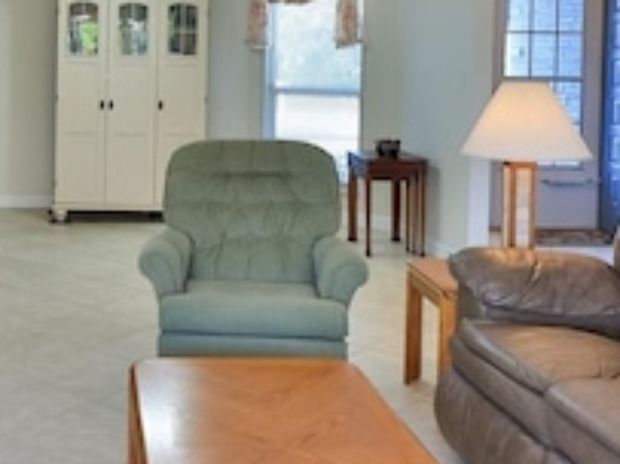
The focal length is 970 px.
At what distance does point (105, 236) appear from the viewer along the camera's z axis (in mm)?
6716

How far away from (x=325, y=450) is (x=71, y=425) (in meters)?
1.37

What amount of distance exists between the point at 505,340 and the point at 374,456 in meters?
0.91

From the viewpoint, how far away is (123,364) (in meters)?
3.97

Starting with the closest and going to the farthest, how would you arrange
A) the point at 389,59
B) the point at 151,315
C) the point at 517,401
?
the point at 517,401, the point at 151,315, the point at 389,59

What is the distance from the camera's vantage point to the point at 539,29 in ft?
23.6

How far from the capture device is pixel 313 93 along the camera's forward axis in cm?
756

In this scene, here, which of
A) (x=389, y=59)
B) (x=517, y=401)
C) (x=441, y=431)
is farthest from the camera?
(x=389, y=59)

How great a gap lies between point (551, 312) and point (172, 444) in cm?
143

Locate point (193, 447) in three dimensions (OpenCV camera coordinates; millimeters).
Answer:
(-258, 461, 2123)

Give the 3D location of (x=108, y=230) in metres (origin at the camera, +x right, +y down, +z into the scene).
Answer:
(-1.48, -0.01, 6.96)

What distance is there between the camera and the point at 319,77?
7.53 metres

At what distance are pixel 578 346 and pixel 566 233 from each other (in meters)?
4.54

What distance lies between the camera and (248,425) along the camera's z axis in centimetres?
228

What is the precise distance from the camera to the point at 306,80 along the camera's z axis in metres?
7.56

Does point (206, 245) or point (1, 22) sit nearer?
point (206, 245)

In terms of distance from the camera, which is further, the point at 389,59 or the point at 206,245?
the point at 389,59

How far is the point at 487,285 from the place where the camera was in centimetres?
314

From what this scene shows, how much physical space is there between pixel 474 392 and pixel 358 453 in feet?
3.35

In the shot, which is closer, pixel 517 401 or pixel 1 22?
pixel 517 401

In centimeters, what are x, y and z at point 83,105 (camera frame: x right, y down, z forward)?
(-171, -96, 713)

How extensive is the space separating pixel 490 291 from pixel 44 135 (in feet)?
17.1

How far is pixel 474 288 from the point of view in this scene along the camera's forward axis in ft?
10.4
